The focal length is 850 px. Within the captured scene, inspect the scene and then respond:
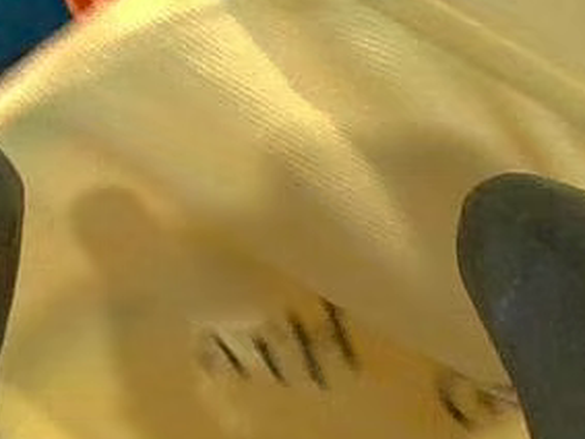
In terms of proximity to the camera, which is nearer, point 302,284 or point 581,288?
point 581,288

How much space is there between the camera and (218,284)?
156mm

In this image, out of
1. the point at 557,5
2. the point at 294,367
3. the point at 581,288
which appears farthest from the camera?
the point at 294,367

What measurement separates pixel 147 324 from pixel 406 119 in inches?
2.52

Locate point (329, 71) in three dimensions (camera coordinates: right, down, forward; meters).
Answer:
(0.006, -0.023, 0.130)

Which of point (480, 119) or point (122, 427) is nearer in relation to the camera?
point (480, 119)

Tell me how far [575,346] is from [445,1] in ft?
0.205

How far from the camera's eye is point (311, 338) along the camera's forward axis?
6.30 inches

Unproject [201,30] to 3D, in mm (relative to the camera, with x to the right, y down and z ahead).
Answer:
(-14, -30, 129)

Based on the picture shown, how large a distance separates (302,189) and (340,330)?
34 mm

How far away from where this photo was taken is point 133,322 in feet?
0.519

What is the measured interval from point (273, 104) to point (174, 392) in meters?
0.067

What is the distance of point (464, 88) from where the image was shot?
13.0 centimetres

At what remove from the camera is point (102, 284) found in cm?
15.2

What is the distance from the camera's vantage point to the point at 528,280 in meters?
0.094

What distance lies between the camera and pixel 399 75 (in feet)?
0.424

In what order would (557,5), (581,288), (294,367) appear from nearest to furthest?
(581,288) → (557,5) → (294,367)

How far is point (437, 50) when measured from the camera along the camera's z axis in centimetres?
12.8

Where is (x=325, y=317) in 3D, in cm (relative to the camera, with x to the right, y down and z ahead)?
(0.6, 1.8, 15.8)

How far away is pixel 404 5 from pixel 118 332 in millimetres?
80

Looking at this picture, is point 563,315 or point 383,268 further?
point 383,268

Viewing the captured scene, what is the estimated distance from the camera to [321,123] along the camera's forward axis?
132mm
